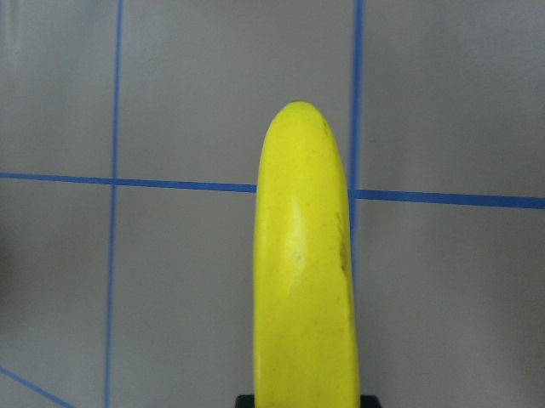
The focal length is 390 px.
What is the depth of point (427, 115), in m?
0.370
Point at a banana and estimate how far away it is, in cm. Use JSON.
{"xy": [305, 348], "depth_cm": 11.6}
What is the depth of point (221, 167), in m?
0.504
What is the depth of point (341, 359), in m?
0.117
